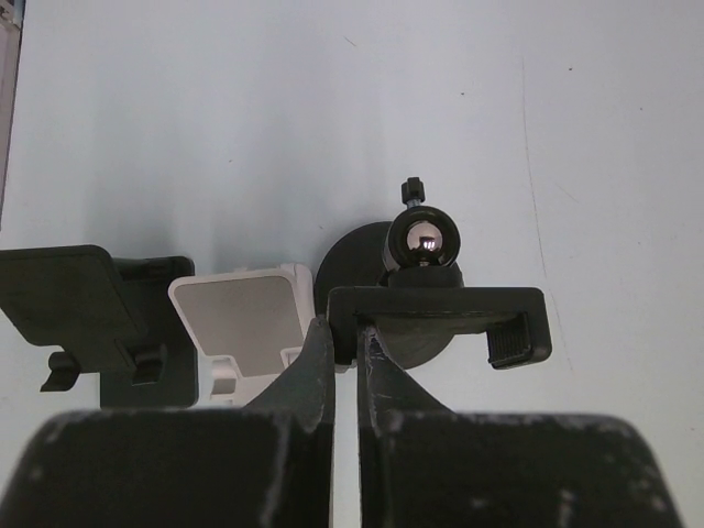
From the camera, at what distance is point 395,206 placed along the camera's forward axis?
1.121 feet

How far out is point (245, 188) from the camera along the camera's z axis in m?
0.343

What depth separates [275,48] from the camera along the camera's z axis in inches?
14.03

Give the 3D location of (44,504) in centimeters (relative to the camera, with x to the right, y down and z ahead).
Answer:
(-2.2, 1.7, 3.0)

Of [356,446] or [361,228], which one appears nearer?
[356,446]

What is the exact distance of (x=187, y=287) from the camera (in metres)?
0.213

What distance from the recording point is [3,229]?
0.339 metres

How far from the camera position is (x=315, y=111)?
0.350 meters

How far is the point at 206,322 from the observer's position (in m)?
0.233

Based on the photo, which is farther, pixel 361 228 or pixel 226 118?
pixel 226 118

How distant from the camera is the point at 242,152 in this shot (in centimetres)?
34.6

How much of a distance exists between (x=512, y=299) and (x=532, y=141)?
252mm

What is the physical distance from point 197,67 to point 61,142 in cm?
12.6

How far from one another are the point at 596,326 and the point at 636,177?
0.415 ft

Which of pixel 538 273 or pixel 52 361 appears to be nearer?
pixel 52 361

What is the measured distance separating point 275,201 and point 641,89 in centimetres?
31.8

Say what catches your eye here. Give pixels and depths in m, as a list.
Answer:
- white stand (244, 317): 0.233 m

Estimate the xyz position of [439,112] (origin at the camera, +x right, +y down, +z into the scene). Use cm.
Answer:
(6.9, -12.7, 35.1)
